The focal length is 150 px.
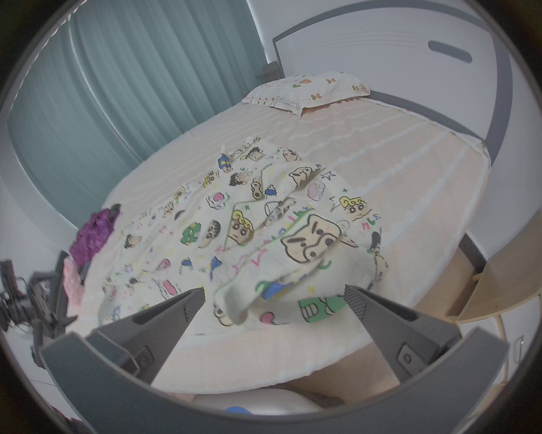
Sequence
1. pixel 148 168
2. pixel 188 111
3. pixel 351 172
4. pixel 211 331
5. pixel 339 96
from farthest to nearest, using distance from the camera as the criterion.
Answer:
pixel 188 111, pixel 148 168, pixel 339 96, pixel 351 172, pixel 211 331

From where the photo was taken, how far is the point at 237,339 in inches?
5.17

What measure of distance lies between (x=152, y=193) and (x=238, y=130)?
406 millimetres

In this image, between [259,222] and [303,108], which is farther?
[303,108]

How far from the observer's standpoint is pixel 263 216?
0.21 meters

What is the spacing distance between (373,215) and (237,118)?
0.78m

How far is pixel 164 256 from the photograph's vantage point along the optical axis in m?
0.24

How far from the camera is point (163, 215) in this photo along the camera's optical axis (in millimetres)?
322

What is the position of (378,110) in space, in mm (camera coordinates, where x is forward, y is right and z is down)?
(360, 372, -367)

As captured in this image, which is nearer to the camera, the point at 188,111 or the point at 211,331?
the point at 211,331

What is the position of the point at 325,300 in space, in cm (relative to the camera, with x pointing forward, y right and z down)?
(11.7, 4.9, 7.5)

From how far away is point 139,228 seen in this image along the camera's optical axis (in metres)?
0.32

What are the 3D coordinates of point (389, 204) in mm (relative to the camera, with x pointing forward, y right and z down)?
(173, 169, -18)

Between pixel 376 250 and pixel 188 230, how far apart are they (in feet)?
0.99

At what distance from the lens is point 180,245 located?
0.806 ft

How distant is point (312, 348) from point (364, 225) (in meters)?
0.15

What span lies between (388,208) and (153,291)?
0.39 meters

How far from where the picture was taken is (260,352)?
0.12 m

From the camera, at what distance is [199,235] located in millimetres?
242

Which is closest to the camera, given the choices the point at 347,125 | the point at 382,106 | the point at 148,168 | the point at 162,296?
the point at 162,296

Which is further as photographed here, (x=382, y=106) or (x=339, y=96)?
(x=339, y=96)

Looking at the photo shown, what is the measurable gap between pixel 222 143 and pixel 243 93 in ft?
4.14

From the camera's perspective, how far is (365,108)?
1.270 ft
